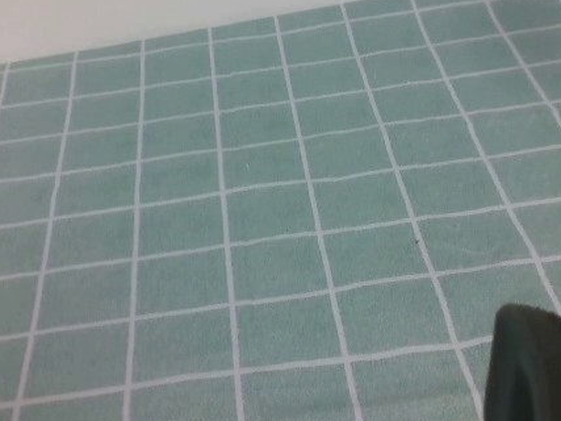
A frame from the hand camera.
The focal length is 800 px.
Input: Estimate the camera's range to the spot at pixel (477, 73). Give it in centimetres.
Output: 52.7
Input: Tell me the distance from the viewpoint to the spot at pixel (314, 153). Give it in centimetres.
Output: 48.4
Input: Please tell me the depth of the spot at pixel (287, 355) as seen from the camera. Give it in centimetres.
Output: 37.8
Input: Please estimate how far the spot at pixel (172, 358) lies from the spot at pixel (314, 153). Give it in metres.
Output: 0.163
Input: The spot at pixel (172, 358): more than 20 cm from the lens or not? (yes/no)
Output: Yes
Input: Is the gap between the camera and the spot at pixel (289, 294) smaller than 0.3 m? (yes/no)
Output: No
